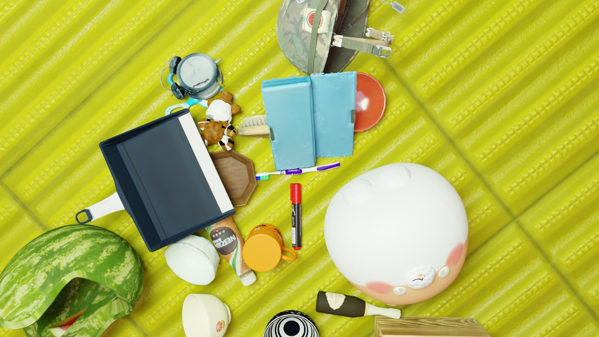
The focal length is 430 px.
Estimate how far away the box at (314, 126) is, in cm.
83.1
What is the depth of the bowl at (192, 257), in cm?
91.2
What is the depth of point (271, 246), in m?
0.863
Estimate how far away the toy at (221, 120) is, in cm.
88.6
